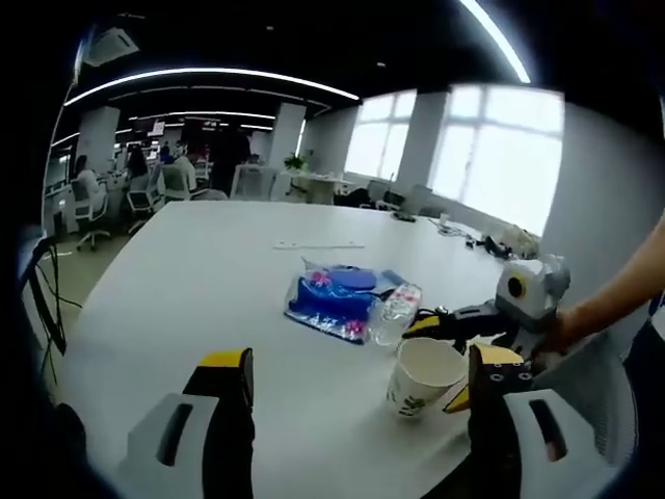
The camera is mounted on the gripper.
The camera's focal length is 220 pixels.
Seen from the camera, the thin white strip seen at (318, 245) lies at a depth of 0.6 m.
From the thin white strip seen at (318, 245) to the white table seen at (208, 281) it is 0.3 m.
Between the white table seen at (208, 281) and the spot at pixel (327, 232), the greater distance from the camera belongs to the spot at pixel (327, 232).
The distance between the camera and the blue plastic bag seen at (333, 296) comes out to 0.3 m.
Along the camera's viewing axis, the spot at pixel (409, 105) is 3.0 m out.
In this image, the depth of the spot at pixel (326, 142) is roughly 5.2 m.
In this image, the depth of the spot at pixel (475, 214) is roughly 2.3 m.
